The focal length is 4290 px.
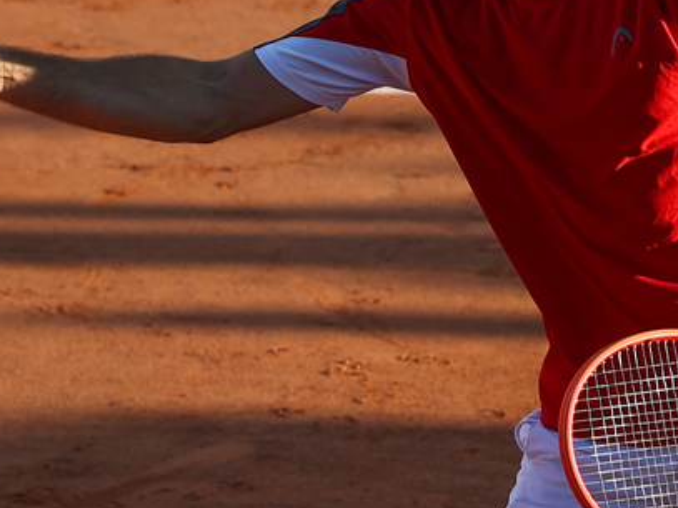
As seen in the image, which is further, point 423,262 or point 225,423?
point 423,262

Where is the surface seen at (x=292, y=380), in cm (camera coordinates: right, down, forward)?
(-15, 41, 1400)

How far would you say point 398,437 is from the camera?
43.4 feet

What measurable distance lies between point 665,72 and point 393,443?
18.4 ft

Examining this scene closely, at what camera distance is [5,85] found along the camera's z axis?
28.8 feet

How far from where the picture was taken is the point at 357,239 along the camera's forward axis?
1626cm

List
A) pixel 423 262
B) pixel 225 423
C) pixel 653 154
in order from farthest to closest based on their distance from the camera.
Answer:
pixel 423 262, pixel 225 423, pixel 653 154

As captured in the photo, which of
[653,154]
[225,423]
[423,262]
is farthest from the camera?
[423,262]

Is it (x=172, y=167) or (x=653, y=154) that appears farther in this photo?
(x=172, y=167)

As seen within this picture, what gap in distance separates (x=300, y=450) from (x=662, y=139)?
5.47 m

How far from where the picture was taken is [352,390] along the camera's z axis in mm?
13869

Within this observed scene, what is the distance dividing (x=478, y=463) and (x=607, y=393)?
508 centimetres

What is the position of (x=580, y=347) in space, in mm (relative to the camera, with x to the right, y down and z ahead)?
(451, 175, 8093)

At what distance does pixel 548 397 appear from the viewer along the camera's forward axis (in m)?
8.29

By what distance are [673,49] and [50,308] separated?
7717 mm

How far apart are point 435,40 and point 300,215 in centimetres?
859

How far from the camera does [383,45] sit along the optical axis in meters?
8.37

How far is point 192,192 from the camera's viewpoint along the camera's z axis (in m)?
17.1

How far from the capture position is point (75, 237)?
16.3 meters

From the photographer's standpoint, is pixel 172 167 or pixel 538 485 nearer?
pixel 538 485

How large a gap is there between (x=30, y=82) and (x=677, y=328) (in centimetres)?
163

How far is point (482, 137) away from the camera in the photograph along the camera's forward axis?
803cm

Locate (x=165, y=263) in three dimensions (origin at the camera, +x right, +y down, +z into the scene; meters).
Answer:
(-0.64, 0.04, 15.81)
